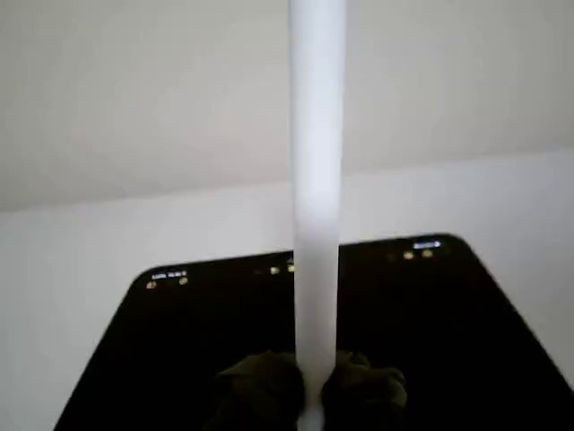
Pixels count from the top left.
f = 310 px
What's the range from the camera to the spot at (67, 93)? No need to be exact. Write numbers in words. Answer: Forty-one centimetres.
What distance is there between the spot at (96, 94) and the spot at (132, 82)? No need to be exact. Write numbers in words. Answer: Five centimetres.
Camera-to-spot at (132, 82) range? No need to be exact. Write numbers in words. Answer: Thirty-nine centimetres.
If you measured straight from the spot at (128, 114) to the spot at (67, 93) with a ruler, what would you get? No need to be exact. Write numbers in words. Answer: Eight centimetres.
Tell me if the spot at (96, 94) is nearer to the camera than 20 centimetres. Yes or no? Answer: No.
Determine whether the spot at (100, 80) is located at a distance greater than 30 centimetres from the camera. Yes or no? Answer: Yes.
